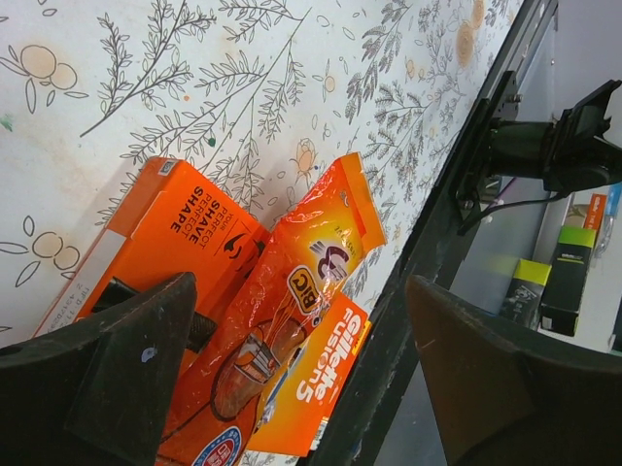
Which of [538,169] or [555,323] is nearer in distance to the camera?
[538,169]

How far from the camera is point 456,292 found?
1.558ft

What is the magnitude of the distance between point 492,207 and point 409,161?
0.712 feet

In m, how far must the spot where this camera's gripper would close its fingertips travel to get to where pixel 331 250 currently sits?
0.04

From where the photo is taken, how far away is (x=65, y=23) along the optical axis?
4.92 inches

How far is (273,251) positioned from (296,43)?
0.386 ft

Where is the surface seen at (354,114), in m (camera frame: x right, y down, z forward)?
(0.033, -0.081, 0.250)

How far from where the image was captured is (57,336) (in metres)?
0.08

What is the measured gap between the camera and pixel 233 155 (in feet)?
0.61

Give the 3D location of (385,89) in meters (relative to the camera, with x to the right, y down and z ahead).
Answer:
(0.059, -0.105, 0.271)

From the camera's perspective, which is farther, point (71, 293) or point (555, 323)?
point (555, 323)

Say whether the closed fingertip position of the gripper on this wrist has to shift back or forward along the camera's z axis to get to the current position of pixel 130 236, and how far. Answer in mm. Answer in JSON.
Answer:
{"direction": "back", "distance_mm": 18}

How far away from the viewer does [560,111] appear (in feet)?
2.22

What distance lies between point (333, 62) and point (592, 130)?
0.874 feet

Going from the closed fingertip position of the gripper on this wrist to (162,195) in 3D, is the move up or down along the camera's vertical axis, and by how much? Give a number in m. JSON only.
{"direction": "up", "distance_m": 0.033}

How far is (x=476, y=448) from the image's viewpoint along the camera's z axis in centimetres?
8.9

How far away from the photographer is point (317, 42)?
0.697 ft

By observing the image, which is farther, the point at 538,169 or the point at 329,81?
the point at 538,169

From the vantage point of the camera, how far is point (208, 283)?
160 mm

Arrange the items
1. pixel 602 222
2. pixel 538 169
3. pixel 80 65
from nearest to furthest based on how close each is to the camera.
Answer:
pixel 80 65 < pixel 538 169 < pixel 602 222

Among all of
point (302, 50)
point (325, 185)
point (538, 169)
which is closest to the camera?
point (325, 185)

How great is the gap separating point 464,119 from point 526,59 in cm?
21.2

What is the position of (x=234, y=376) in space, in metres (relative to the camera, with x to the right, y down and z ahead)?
(-0.027, 0.055, 0.149)

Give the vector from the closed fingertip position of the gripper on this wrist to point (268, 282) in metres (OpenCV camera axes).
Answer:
(-0.013, 0.001, 0.006)

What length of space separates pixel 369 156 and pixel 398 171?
0.05m

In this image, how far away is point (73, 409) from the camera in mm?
72

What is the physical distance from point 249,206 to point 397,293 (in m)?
0.20
